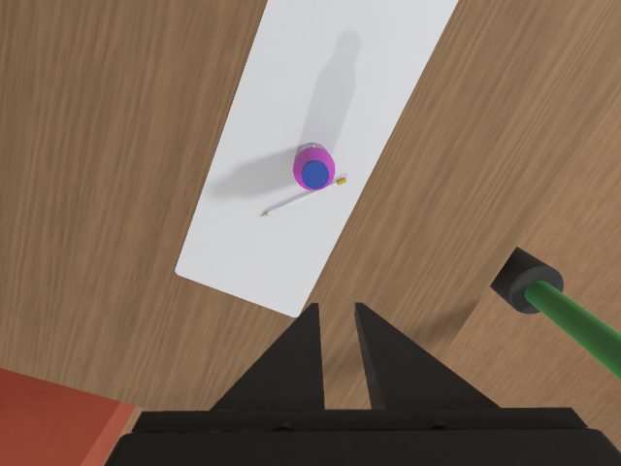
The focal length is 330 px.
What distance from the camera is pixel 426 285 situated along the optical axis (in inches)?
21.73

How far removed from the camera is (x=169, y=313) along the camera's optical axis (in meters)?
0.558

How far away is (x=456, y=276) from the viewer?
547mm

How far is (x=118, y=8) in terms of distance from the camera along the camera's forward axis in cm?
40.9

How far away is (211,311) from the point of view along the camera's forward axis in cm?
55.8

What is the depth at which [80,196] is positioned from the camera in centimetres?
48.7

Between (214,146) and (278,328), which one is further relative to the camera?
(278,328)

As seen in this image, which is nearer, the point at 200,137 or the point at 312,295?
the point at 200,137

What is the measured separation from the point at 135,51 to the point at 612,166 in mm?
1818

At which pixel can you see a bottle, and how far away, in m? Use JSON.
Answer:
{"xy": [314, 167], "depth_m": 0.349}

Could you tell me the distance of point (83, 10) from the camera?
40.9 centimetres

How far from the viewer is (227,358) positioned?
59.2 cm

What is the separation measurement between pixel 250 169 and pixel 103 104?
0.215 meters

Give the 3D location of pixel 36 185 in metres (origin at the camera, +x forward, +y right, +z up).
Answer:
(0.480, -0.404, 0.069)

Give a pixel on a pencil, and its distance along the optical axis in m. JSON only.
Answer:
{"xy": [304, 197], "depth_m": 0.486}

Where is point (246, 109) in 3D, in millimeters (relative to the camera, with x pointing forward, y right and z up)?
(450, -88, 171)

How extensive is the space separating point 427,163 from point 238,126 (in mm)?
280

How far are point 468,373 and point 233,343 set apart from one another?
1642mm

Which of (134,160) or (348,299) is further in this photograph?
(348,299)
